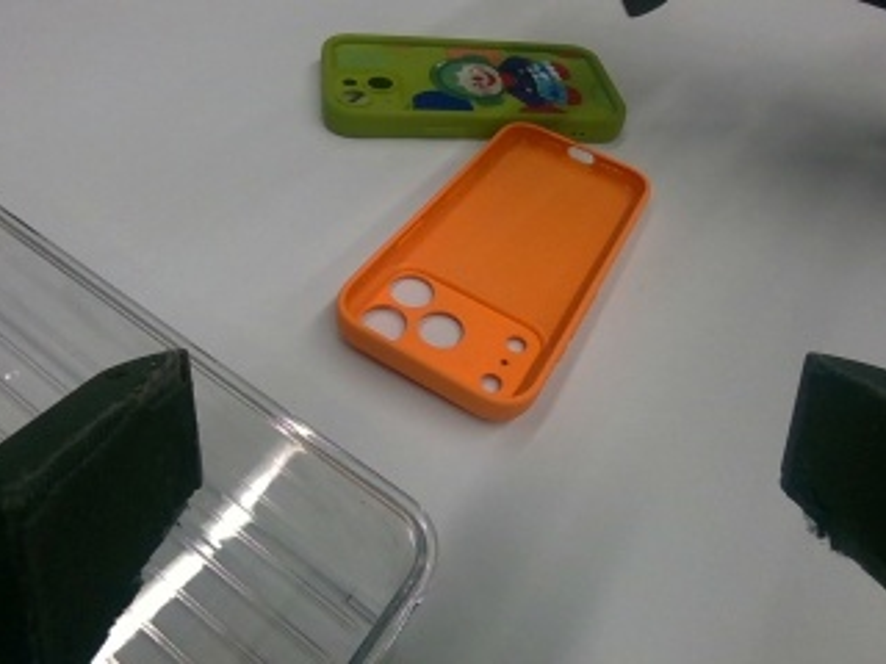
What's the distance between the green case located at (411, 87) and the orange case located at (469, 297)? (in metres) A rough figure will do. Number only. 0.13
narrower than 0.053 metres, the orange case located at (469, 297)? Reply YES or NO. NO
